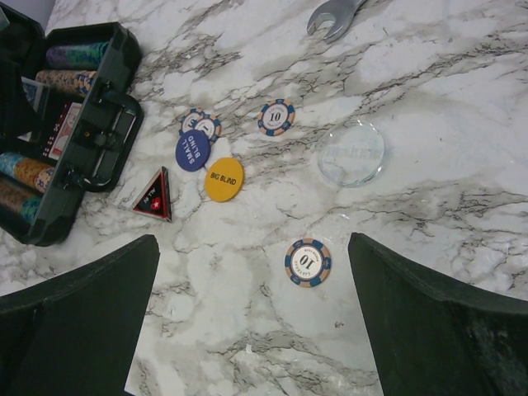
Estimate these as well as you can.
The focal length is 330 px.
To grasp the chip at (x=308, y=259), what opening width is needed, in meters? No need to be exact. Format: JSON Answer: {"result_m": 0.04}
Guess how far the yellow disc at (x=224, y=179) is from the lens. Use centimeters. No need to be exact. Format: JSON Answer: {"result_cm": 33}
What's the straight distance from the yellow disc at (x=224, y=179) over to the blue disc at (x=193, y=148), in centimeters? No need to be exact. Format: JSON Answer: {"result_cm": 6}
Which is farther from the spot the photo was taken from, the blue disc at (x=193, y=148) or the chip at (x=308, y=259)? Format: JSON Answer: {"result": "blue disc"}
